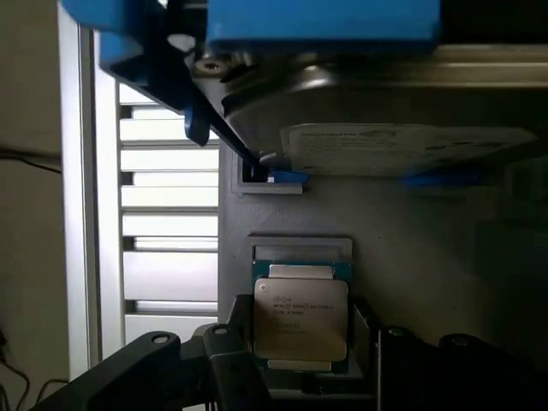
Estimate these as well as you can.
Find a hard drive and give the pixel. (402,147)
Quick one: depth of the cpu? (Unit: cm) 14.1
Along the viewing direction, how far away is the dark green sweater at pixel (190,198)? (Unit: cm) not found
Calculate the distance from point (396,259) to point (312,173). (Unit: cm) 6.9
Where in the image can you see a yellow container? not in the image
